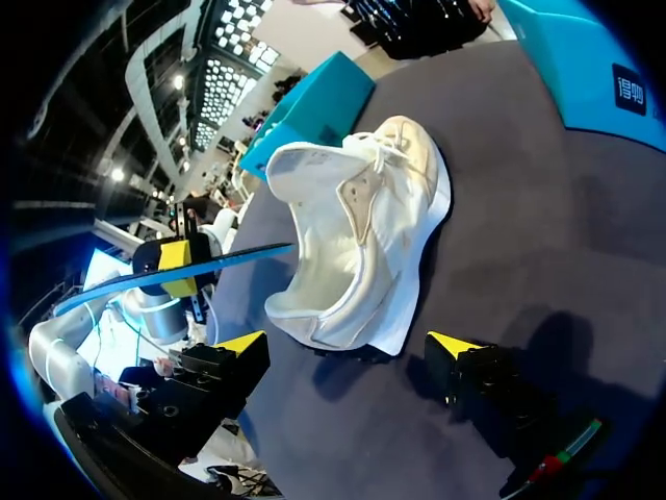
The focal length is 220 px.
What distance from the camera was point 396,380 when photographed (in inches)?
7.26

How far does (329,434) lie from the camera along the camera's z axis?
0.205 m

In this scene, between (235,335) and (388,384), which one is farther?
(235,335)

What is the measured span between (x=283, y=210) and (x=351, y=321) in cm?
43.2

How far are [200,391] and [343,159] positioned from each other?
0.513 ft

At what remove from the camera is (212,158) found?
18.329ft

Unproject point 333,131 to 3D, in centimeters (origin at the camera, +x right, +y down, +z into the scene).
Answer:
(-3.0, -25.7, 40.1)

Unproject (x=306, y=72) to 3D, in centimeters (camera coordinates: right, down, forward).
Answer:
(-129.6, -575.1, 498.2)

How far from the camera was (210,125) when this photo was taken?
5.215m

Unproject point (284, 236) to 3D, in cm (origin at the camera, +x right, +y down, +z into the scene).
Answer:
(-13.7, -4.1, 46.1)

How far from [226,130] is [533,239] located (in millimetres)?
7752

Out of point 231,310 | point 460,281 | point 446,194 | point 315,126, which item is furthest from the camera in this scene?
point 231,310

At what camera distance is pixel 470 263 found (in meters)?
0.177

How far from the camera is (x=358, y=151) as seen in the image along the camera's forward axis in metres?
0.168

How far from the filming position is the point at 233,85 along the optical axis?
464.8cm

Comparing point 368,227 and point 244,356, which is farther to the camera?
point 368,227

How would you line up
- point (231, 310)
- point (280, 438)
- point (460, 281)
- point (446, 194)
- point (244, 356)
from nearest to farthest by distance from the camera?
point (244, 356), point (460, 281), point (446, 194), point (280, 438), point (231, 310)

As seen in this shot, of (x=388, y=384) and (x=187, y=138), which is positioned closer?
(x=388, y=384)

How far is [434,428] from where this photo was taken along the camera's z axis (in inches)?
5.42

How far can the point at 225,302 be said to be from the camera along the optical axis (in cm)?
65.2

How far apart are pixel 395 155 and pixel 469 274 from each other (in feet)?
0.419

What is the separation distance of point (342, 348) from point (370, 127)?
1.297 ft

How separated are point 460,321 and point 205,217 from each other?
2.986 m
